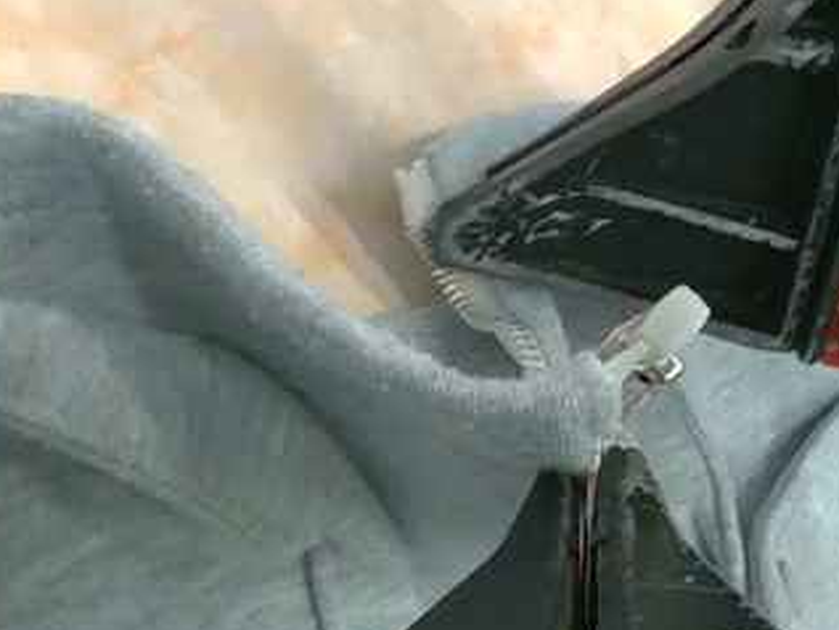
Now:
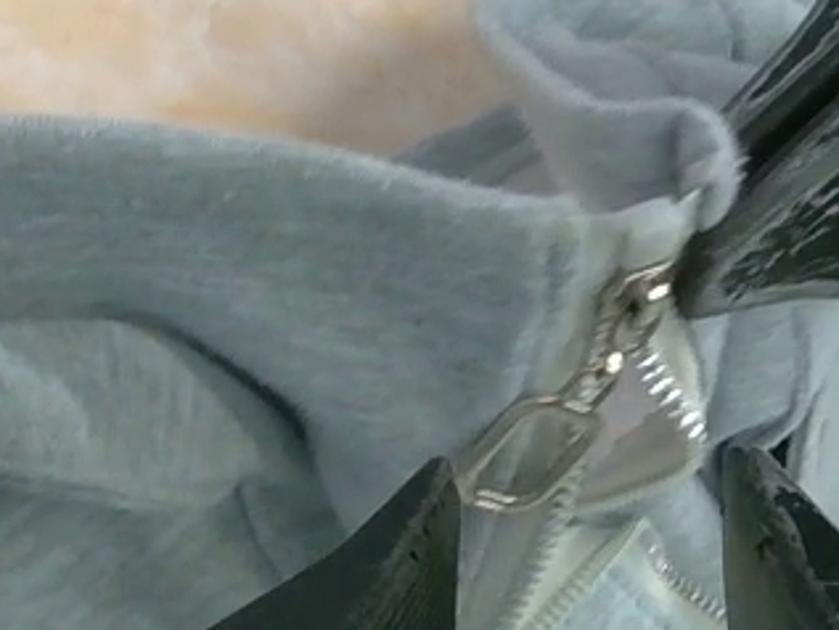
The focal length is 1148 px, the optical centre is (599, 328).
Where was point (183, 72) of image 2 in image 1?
[344, 161]
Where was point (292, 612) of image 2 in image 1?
on the gripper
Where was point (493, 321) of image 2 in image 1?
moved
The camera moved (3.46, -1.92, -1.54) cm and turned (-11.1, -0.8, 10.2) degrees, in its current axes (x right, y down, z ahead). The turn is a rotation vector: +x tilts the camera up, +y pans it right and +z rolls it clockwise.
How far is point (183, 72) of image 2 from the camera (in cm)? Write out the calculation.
Match in image 1: (344, 161)
Lens distortion: small
Without the rotation = (344, 161) rotated by (11.1, 0.8, -10.2) degrees = (303, -24)
Shift in x = 303 - 183 = 120 px
Pixels from centre = 303 - 599 = -296 px
Depth = (focal length * move right - pixels from centre * move ahead) / shift = (1148 * 3.46 - (-296) * (-1.54)) / 120 = (3972.08 - 455.84) / 120 = 3516.24 / 120 = 29.3 cm
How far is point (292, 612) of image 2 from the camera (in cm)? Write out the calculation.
Match in image 1: it moves with the camera, so can't triangulate
Depth: about 9.3 cm
